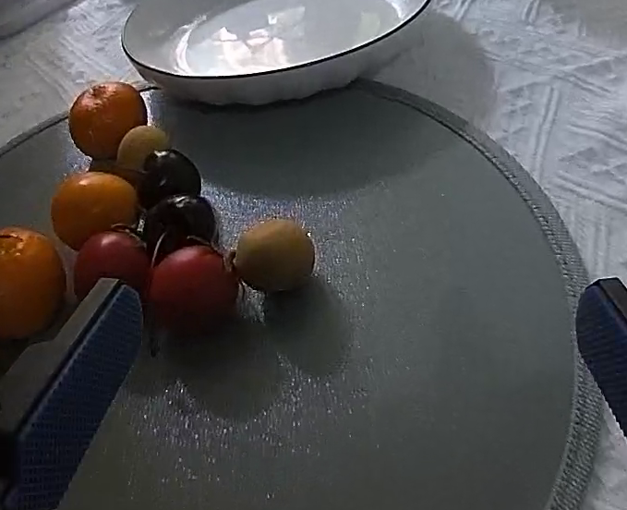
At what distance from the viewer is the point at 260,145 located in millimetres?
254

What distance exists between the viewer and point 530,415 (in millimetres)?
159

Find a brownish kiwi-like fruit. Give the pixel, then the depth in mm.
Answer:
[277, 252], 187 mm

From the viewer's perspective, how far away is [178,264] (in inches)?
7.20

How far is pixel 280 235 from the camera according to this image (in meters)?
0.189

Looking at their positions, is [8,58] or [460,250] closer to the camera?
[460,250]

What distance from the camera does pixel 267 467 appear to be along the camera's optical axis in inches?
6.41

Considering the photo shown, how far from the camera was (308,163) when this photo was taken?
24.2cm

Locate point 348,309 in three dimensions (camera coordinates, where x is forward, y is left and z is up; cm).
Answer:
(19.4, -1.2, -1.9)

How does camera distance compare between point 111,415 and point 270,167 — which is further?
point 270,167

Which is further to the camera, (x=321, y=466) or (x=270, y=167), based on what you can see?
(x=270, y=167)

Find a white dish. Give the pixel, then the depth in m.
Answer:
[272, 17], 0.322 m

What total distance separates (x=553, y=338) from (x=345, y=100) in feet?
0.501

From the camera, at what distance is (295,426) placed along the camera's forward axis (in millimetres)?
170

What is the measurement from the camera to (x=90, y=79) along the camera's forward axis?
0.324 metres

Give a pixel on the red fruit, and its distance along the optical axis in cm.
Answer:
(194, 289), 18.0 cm

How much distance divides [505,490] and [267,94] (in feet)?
0.613

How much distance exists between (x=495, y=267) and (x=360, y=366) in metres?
0.059

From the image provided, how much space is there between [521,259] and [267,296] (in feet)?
0.297

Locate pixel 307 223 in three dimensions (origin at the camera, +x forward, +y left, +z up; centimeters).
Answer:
(22.1, 0.2, 1.2)
